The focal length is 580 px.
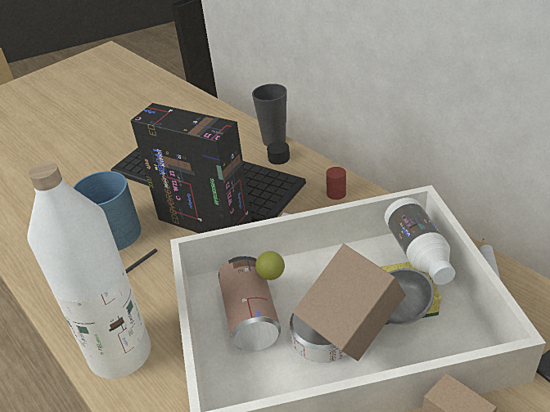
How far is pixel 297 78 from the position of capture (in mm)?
1593

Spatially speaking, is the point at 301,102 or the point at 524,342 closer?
the point at 524,342

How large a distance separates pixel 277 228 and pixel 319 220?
0.065 metres

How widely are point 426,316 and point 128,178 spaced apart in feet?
1.987

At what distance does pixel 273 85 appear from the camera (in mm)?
1109

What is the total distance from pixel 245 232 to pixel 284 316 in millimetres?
135

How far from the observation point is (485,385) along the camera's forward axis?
0.693m

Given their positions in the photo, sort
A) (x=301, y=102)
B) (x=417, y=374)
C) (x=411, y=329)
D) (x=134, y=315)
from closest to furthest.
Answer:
(x=417, y=374)
(x=134, y=315)
(x=411, y=329)
(x=301, y=102)

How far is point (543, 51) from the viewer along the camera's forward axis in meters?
1.026

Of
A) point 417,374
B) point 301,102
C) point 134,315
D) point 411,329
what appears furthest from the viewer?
point 301,102

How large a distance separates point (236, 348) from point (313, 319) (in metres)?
0.164

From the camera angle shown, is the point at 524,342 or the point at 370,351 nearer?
the point at 524,342

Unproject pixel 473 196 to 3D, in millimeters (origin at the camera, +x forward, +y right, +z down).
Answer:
(1313, 439, -21)

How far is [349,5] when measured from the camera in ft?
4.318

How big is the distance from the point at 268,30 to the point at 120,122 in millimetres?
543

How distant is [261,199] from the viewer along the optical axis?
990mm

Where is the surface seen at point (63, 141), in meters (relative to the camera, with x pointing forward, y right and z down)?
(1.226, -0.454, -0.138)

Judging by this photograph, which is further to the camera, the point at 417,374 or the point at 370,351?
the point at 370,351

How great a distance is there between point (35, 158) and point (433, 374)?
90.3 centimetres

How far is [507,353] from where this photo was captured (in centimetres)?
65.9

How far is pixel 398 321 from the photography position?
71.9cm

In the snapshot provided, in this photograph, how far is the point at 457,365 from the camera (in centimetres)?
65.3

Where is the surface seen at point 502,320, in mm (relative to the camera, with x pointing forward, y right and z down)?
(728, 279, 140)
